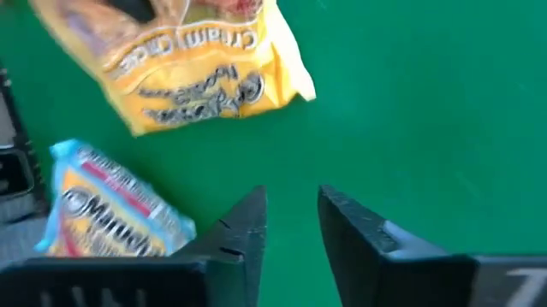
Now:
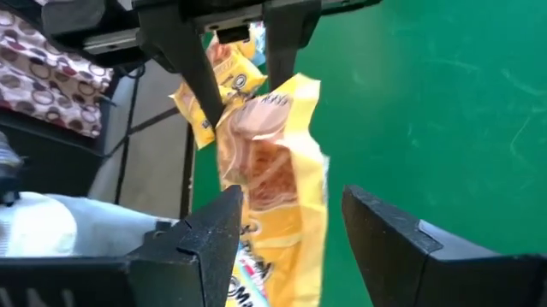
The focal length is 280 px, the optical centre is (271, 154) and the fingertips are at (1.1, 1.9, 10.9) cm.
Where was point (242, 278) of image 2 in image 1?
[92, 186]
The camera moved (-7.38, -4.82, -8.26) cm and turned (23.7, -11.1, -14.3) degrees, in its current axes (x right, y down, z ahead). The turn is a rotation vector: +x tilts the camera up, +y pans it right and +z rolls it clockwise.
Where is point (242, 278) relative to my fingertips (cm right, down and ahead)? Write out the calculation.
In image 1: (92, 186)
Lens distortion: small
Without the rotation = (92, 186) rotated by (-23.7, 11.1, 14.3) degrees = (130, 263)
Parallax in x = 130 - 242 = -112 px
Pixels from centre = 130 - 271 = -141 px
Depth = (focal length × move right - pixels from centre × move ahead) / parallax = (280 × (-7.38) - (-141) × (-8.26)) / (-112) = (-2066.4 - 1164.66) / (-112) = -3231.06 / (-112) = 28.8 cm
Right of the camera = (x - centre x) × depth / focal length = (242 - 271) × 28.8 / 280 = -3.0 cm
Down from the camera = (y - centre y) × depth / focal length = (278 - 154) × 28.8 / 280 = 12.8 cm
Offset = (right, down, depth) - fingertips = (-3.0, 12.8, 28.8) - (1.1, 1.9, 10.9) = (-4.1, 10.9, 17.9) cm
Between the fingers? no
